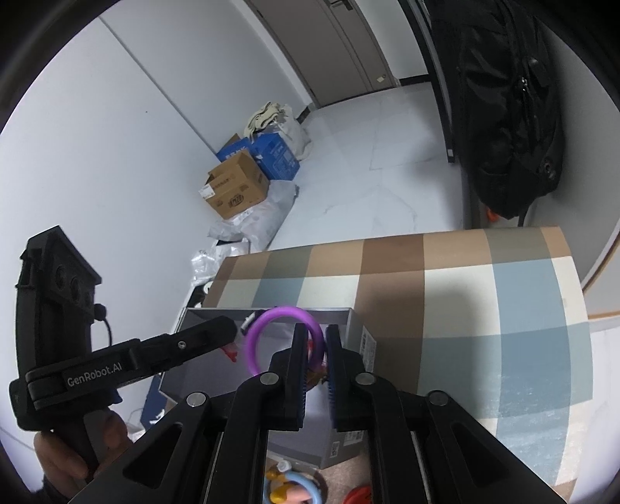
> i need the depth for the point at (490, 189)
approx. 29.6 cm
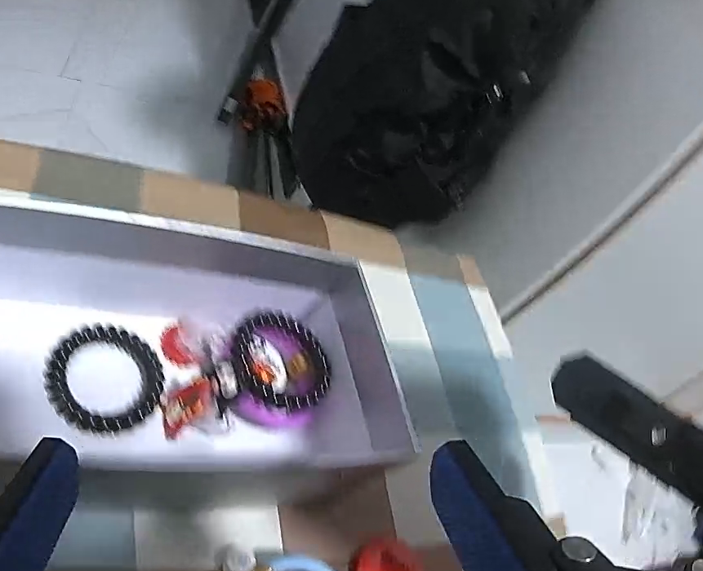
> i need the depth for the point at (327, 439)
approx. 22.7 cm
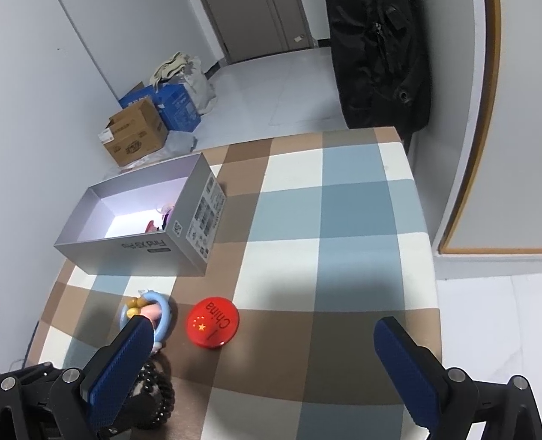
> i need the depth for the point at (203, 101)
approx. 149.9 cm
